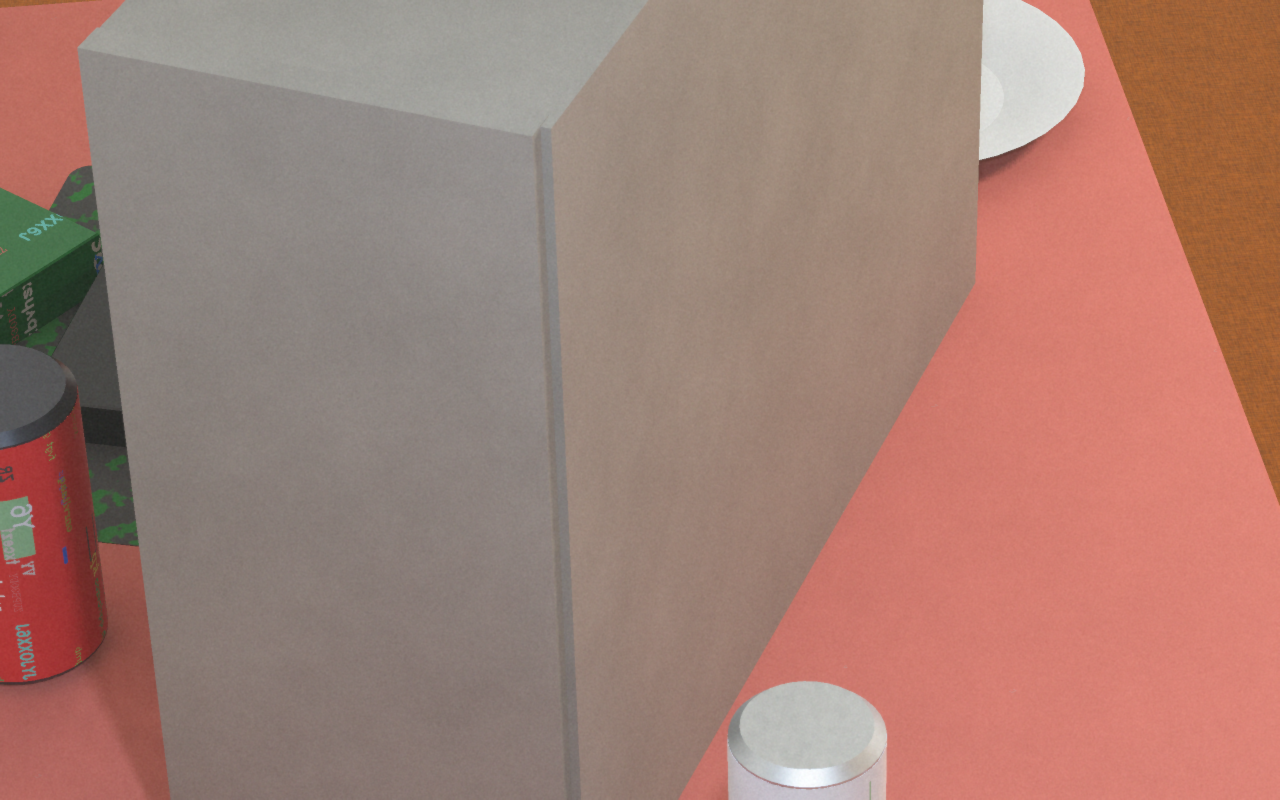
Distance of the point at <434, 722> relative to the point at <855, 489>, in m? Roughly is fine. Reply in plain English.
Roughly 0.3 metres in a straight line.
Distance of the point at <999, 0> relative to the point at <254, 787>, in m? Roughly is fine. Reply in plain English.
Roughly 0.7 metres in a straight line.
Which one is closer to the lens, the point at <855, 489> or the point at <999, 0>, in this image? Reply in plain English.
That would be the point at <855, 489>.
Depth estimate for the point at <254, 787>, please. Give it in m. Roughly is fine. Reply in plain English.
That's 1.5 metres.
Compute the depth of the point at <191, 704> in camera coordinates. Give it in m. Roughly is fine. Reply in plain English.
The point at <191, 704> sits about 1.5 metres away.
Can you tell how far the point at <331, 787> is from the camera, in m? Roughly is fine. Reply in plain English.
Roughly 1.5 metres from the viewpoint.
